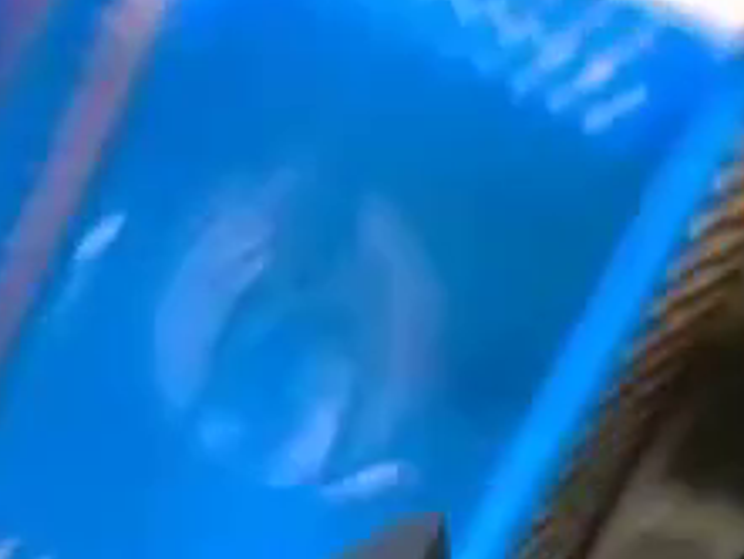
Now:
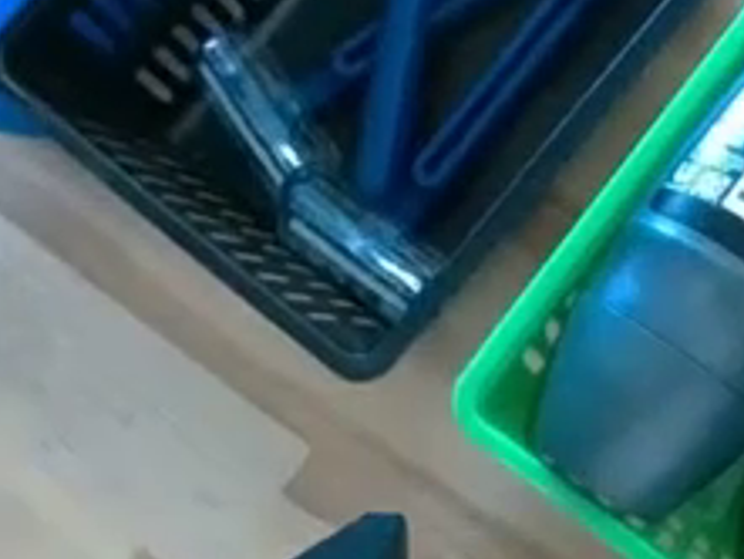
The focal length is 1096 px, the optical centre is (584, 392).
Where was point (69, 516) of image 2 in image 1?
out of view
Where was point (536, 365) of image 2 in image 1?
out of view
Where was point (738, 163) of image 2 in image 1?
out of view
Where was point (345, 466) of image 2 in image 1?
out of view
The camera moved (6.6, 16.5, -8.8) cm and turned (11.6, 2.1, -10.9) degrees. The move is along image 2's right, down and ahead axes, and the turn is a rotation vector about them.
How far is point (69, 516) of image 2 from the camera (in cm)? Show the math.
In image 1: out of view, so can't triangulate
Depth ≈ 27.4 cm
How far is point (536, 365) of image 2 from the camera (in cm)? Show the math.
In image 1: out of view, so can't triangulate
Depth ≈ 21.8 cm
